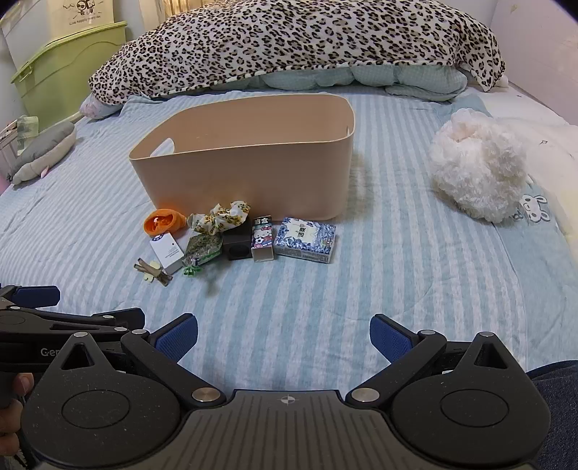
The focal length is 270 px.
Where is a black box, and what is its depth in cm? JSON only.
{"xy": [237, 242], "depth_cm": 29.6}
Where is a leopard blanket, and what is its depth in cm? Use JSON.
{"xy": [296, 43], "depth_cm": 61.5}
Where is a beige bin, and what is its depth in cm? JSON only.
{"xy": [249, 177], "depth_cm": 28.4}
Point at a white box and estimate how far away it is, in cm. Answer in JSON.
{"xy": [167, 251], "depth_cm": 30.8}
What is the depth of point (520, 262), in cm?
26.7
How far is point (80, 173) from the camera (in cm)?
51.5
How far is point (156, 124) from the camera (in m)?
0.656
